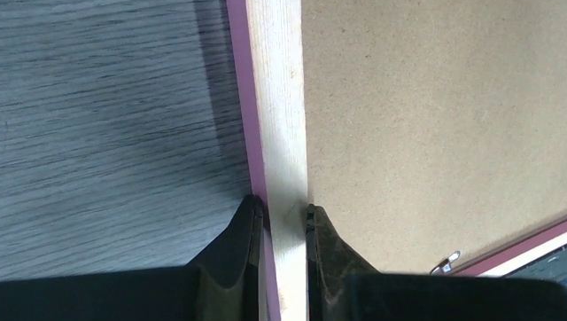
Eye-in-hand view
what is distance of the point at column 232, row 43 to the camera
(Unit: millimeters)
The z-distance from the camera to the point at column 232, row 43 is 119 mm.

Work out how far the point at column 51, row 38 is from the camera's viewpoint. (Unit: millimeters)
The point at column 51, row 38 appears at a camera distance of 100 mm.

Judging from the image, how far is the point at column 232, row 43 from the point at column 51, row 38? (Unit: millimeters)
A string stretched from the point at column 232, row 43 to the point at column 51, row 38 would measure 48 mm.

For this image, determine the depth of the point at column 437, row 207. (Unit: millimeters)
Seen from the camera, the point at column 437, row 207 lies at a depth of 200 mm.

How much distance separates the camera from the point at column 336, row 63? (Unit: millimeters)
The depth of the point at column 336, row 63 is 133 mm.

